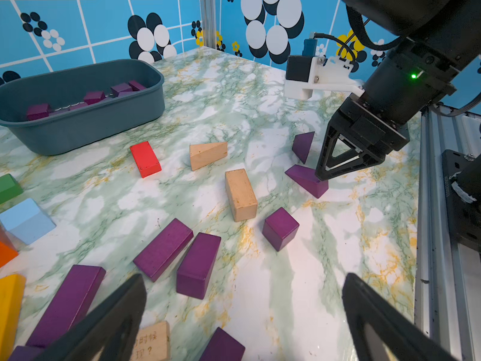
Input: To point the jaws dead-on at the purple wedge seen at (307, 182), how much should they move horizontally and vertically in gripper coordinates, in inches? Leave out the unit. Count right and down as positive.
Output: +3.9, +2.4
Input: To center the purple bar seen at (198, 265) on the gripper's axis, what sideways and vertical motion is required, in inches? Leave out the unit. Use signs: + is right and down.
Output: -1.7, +3.4
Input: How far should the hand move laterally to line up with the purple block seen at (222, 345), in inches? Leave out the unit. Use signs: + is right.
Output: -0.6
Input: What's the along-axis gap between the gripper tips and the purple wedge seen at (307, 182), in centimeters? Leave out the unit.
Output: 19.3
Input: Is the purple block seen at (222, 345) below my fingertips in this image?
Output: yes
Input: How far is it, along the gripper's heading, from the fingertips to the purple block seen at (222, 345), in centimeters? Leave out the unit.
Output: 2.9
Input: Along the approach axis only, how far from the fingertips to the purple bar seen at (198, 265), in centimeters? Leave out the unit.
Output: 7.9
